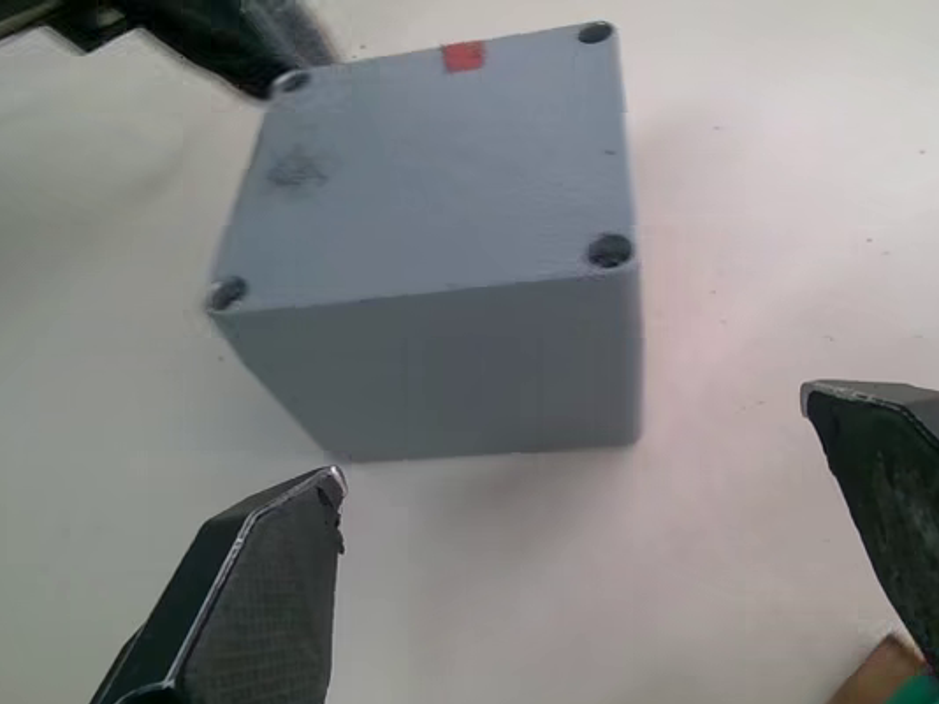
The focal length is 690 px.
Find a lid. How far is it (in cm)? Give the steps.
Pixel: (442, 168)
Opposite edges: (243, 188), (624, 146)
Apparent span = √((624 − 243)² + (188 − 146)²) = 383 px
True span ≈ 7.2 cm
Depth = focal length × true span / apparent span = 690 × 7.2 / 383 = 13.0 cm
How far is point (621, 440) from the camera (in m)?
0.152
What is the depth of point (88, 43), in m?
0.167
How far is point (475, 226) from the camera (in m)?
0.115
